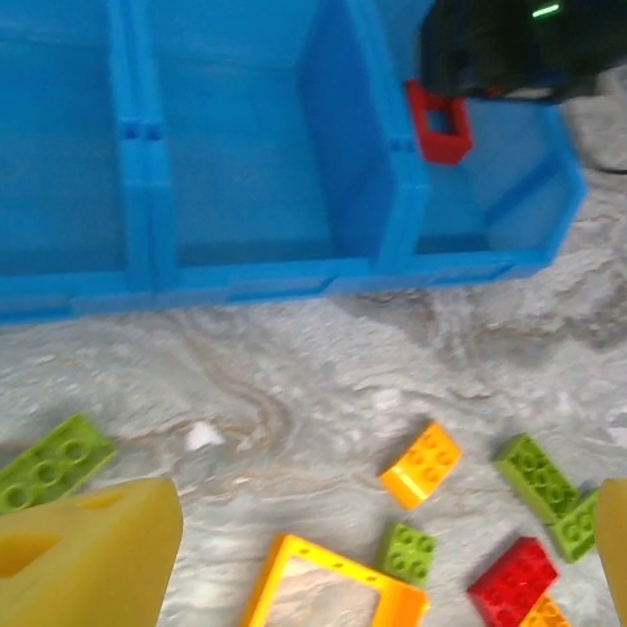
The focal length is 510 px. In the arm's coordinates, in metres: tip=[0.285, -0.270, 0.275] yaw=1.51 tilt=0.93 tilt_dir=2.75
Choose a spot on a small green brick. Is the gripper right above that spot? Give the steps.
Small green brick: pixel (523, 463)
Spot straight below the gripper: (216, 526)
Offset right in the image ≈ 0.225 m
Offset up in the image ≈ 0.049 m
Image right, in the arm's axes = (cos(yaw), sin(yaw)) = (cos(1.51), sin(1.51)) = (0.061, 0.998)
Image up, in the arm's axes = (-sin(yaw), cos(yaw)) = (-0.998, 0.061)
Move = offset right * image right + offset up * image up = 0.225 * (0.061, 0.998) + 0.049 * (-0.998, 0.061) = (-0.035, 0.228) m
New position = tip + move = (0.285, -0.270) + (-0.035, 0.228) = (0.250, -0.042) m
Distance to move = sqrt((-0.035)^2 + 0.228^2) = 0.231 m
Lined up (within 0.02 m)? 0.231 >= 0.02, so no
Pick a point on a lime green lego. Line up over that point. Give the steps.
Lime green lego: pixel (62, 463)
Spot straight below the gripper: (216, 526)
Offset right in the image ≈ -0.088 m
Offset up in the image ≈ 0.030 m
Image right, in the arm's axes = (cos(yaw), sin(yaw)) = (cos(1.51), sin(1.51)) = (0.061, 0.998)
Image up, in the arm's axes = (-sin(yaw), cos(yaw)) = (-0.998, 0.061)
Move = offset right * image right + offset up * image up = -0.088 * (0.061, 0.998) + 0.030 * (-0.998, 0.061) = (-0.035, -0.086) m
New position = tip + move = (0.285, -0.270) + (-0.035, -0.086) = (0.250, -0.356) m
Distance to move = sqrt((-0.035)^2 + (-0.086)^2) = 0.093 m
Lined up to begin with (within 0.02 m)? 0.093 >= 0.02, so no
